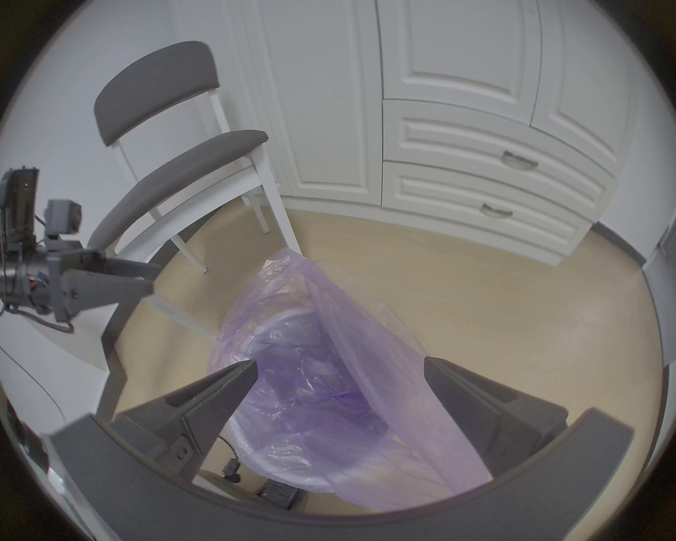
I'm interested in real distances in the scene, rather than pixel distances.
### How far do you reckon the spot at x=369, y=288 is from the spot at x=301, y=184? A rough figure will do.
approximately 51 centimetres

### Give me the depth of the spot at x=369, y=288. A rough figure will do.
approximately 55 centimetres

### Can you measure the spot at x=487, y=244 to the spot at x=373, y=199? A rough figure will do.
approximately 48 centimetres

